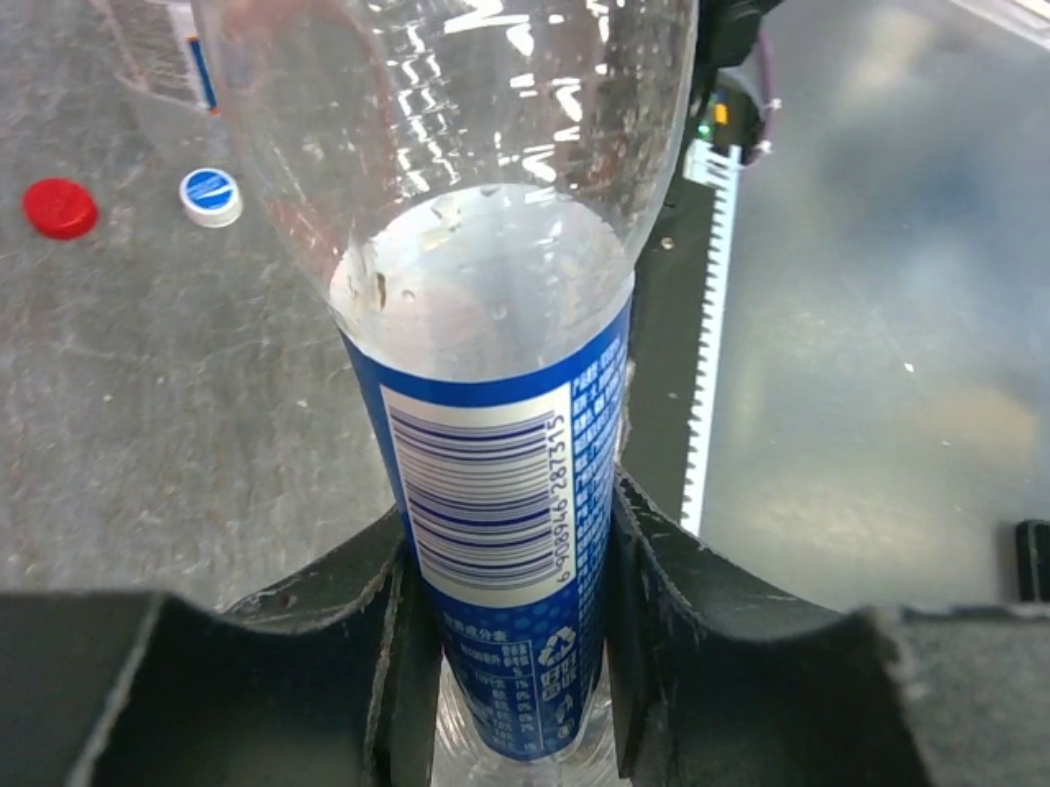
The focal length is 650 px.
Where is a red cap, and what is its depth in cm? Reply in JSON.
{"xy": [59, 209], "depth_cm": 33.7}
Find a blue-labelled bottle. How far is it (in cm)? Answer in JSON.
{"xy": [456, 159], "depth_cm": 7.0}
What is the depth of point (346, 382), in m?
0.37
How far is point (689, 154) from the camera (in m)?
0.48
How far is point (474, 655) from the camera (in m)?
0.11
